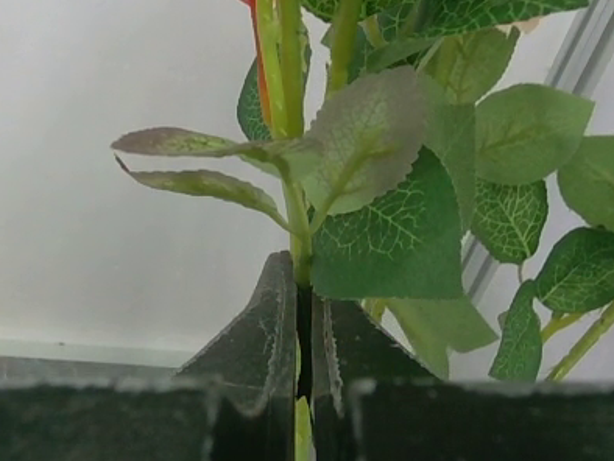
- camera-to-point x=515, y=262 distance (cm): 20.3
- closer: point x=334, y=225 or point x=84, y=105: point x=334, y=225
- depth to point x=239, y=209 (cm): 57.1
